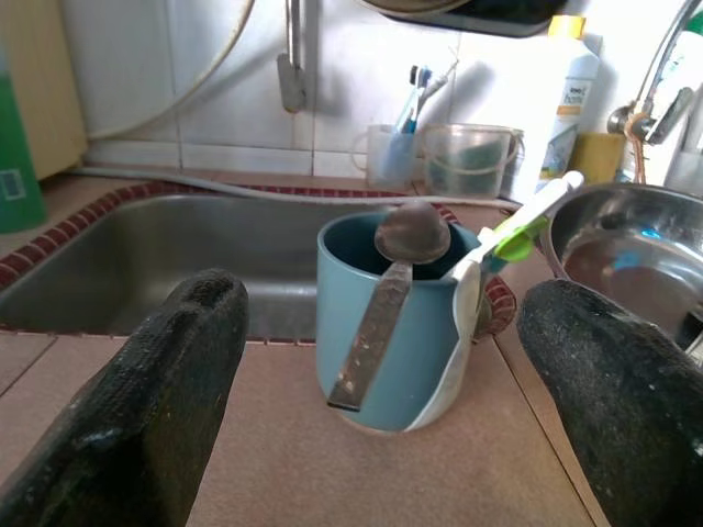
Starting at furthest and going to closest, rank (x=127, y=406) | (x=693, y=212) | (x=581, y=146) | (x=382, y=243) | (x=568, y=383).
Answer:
(x=581, y=146) → (x=693, y=212) → (x=382, y=243) → (x=568, y=383) → (x=127, y=406)

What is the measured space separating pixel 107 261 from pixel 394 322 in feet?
1.513

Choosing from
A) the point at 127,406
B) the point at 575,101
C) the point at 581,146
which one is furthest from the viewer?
the point at 581,146

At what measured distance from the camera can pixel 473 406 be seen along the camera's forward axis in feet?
0.813

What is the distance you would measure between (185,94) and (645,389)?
63.8cm

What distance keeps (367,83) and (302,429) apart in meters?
0.509

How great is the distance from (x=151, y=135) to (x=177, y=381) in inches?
25.40

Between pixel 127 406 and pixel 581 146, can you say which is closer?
pixel 127 406

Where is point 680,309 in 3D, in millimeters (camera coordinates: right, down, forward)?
(182, 26, 242)

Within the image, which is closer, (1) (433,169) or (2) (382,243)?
(2) (382,243)

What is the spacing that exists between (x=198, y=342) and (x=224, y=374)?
0.054ft

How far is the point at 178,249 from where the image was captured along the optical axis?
1.922 feet

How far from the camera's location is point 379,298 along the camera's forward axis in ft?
0.490

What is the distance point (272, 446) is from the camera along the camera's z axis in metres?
0.214

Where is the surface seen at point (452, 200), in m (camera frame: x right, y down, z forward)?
(0.127, -0.079, 0.563)

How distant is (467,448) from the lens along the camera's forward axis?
0.728 feet

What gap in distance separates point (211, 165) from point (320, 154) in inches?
6.30

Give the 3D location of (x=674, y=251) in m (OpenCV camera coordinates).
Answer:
(0.203, -0.006, 0.275)

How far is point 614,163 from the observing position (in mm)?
637

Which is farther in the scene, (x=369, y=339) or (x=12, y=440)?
(x=12, y=440)

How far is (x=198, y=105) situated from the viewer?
60.8 cm

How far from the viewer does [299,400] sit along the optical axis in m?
0.243

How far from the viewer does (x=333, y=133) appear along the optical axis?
2.078 ft
